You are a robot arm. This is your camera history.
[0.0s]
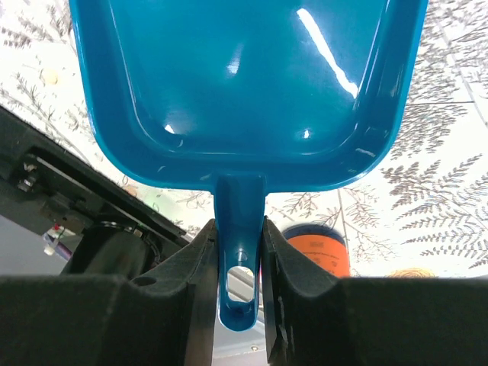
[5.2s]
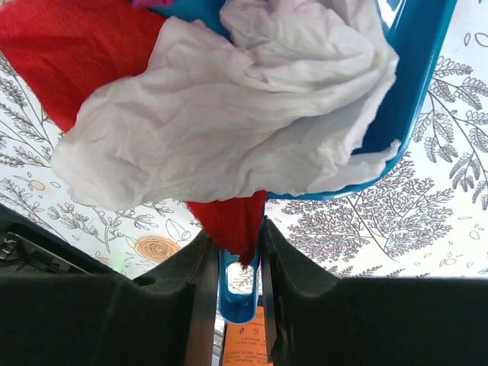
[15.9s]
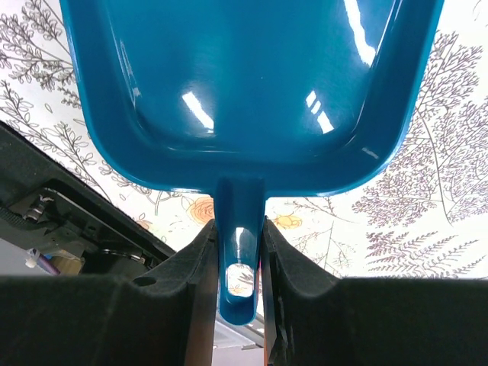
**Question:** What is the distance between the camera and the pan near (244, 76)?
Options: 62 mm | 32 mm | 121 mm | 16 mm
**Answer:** 121 mm

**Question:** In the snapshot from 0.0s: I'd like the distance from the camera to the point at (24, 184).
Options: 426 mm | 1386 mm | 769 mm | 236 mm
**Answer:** 236 mm

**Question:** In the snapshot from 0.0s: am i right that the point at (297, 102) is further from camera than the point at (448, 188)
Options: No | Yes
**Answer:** No

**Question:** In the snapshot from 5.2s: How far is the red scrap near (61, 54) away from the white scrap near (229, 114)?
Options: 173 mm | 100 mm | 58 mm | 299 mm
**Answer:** 58 mm

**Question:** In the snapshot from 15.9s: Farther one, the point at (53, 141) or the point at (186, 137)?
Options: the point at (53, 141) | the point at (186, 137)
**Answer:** the point at (53, 141)

